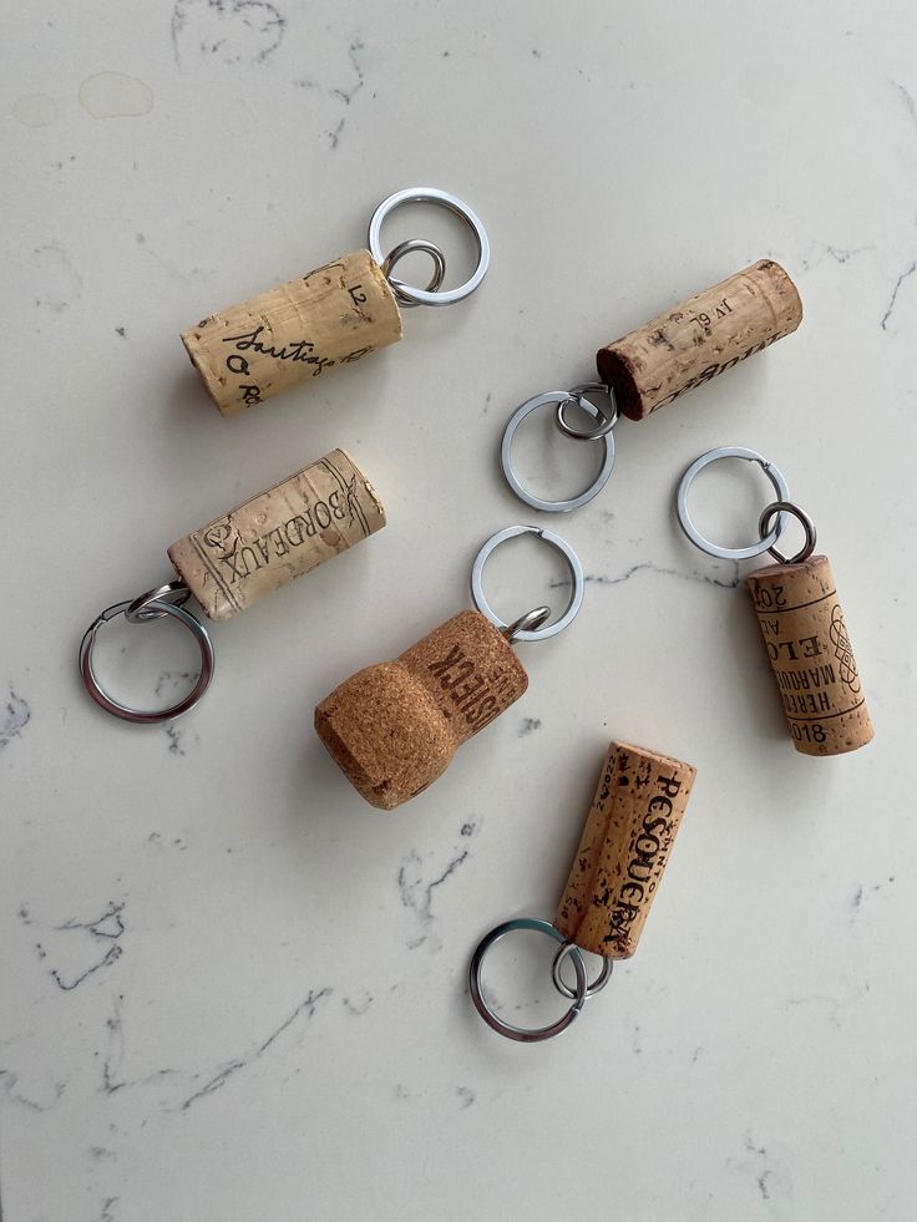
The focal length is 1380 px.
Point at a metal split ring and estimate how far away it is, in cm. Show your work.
Position in the image: (142, 615)
Edges: (116, 716), (177, 583)
Apparent size = sqrt((177 - 116)**2 + (716 - 583)**2) = 146 px
Real size ~ 3.4 cm
Distance from the camera = focal length * real size / apparent size = 1380 * 3.4 / 146 = 32.1 cm
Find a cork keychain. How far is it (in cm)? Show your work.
Position in the image: (324, 314)
Edges: (204, 381), (481, 224)
Apparent size = sqrt((481 - 204)**2 + (381 - 224)**2) = 318 px
Real size ~ 7.2 cm
Distance from the camera = focal length * real size / apparent size = 1380 * 7.2 / 318 = 31.2 cm
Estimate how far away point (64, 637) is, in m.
0.321
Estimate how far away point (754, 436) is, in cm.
34.5
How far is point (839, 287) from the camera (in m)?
0.348
